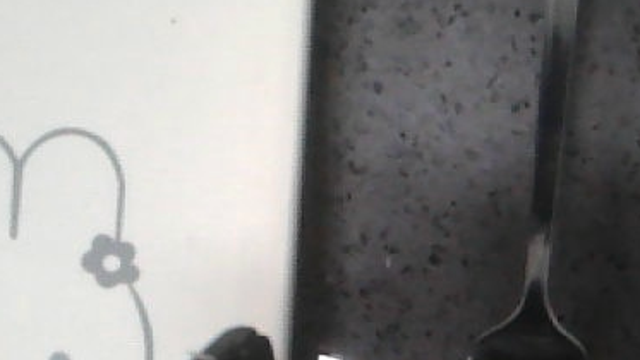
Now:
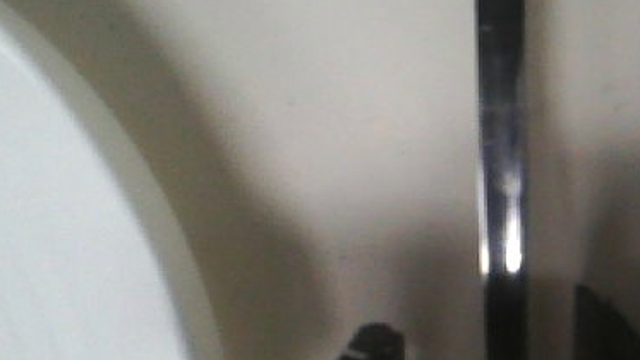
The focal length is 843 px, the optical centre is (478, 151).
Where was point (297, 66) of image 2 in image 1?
out of view
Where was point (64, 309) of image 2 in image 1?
out of view
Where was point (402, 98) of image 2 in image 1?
out of view
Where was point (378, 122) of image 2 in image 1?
out of view
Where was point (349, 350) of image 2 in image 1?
on the gripper
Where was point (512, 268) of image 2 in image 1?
out of view
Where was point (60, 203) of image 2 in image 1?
out of view
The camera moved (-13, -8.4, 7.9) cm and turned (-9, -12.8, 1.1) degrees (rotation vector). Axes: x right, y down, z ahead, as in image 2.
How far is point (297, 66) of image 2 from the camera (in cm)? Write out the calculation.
Same point in image 1: out of view, so can't triangulate
Depth by eye ≈ 13.0 cm
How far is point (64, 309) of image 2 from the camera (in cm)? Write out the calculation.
Same point in image 1: out of view, so can't triangulate
Depth by eye ≈ 14.3 cm
